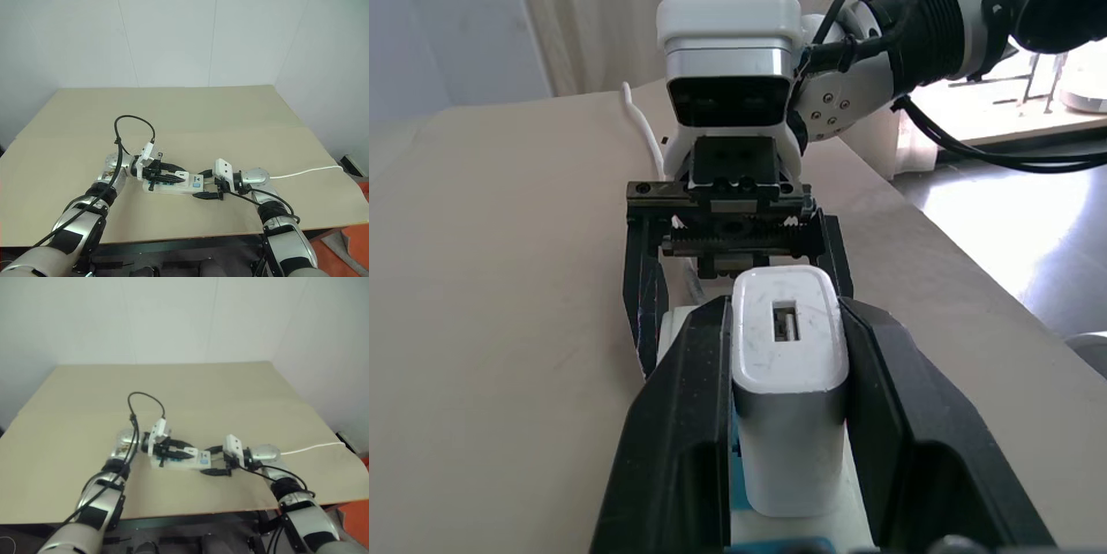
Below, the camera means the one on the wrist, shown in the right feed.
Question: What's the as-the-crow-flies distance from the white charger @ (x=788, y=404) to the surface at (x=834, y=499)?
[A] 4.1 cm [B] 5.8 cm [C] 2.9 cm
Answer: A

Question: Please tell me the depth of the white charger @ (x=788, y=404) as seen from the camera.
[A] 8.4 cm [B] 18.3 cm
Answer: A

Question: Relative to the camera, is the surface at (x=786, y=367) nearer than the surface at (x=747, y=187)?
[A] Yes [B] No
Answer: A

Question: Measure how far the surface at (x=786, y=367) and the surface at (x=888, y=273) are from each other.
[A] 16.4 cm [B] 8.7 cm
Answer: A

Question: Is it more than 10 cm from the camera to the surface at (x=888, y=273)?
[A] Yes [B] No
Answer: A

